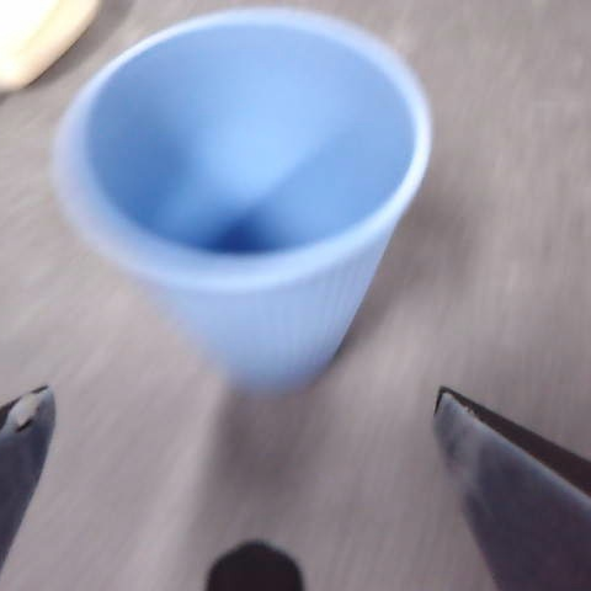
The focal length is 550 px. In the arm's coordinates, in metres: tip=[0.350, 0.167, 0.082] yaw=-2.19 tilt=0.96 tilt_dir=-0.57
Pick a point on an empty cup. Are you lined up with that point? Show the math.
Empty cup: at (249, 196)
Where the gripper would land if lowered vertically: (255, 477)
Offset right in the picture ≈ 0.000 m
Offset up in the picture ≈ 0.074 m
Picture right, in the arm's axes = (cos(yaw), sin(yaw)) = (cos(-2.19), sin(-2.19)) = (-0.580, -0.814)
Picture up, in the arm's axes = (-sin(yaw), cos(yaw)) = (0.814, -0.580)
Move = offset right × picture right + offset up × picture up = 0.000 × (-0.580, -0.814) + 0.074 × (0.814, -0.580) = (0.060, -0.043) m
Goal = tip + move = (0.350, 0.167) + (0.060, -0.043) = (0.410, 0.124) m
Distance to move = √(0.060² + (-0.043)²) = 0.074 m
Lined up (within 0.02 m)? 0.074 ≥ 0.02, so no
